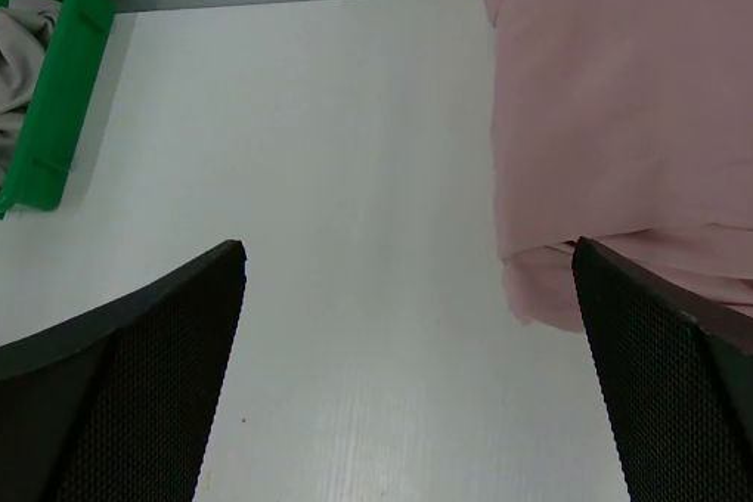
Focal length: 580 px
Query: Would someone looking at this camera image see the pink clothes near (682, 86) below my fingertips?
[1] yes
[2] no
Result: 2
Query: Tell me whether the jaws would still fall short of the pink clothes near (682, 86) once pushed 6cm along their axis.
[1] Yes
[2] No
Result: 1
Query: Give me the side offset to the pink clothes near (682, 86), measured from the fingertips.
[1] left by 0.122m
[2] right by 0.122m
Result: 2
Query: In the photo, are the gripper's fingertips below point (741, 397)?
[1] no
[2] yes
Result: 1
